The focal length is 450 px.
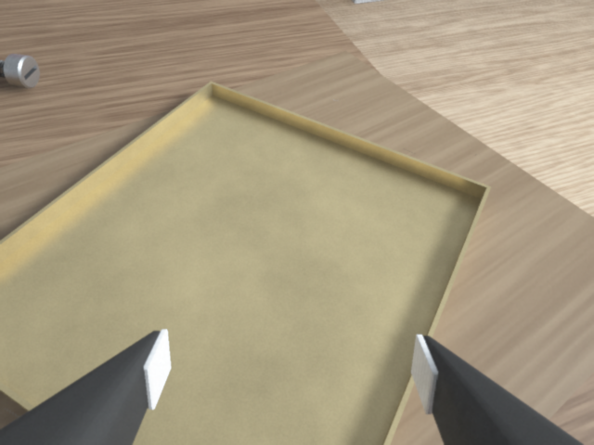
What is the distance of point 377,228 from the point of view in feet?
0.833

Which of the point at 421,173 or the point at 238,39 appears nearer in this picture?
the point at 421,173

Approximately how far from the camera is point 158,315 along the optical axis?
0.693 feet

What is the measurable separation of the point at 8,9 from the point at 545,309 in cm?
48.6

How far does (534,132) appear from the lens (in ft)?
4.537

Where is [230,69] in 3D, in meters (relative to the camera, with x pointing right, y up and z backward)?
(-0.053, 0.122, -0.361)

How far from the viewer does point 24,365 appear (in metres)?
0.192

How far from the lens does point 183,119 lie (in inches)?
12.21

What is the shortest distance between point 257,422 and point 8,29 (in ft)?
1.286

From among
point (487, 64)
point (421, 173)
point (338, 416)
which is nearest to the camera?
point (338, 416)

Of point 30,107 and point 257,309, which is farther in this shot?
point 30,107

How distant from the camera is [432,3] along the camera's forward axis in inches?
77.28

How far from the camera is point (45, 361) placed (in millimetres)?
194

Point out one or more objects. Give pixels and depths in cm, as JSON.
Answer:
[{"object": "tray", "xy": [241, 275], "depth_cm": 22.8}]

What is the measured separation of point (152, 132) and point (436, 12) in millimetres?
1938

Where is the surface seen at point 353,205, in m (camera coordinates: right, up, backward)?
(0.033, 0.010, -0.265)

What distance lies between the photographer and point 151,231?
9.61 inches

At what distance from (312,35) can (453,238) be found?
0.245 meters
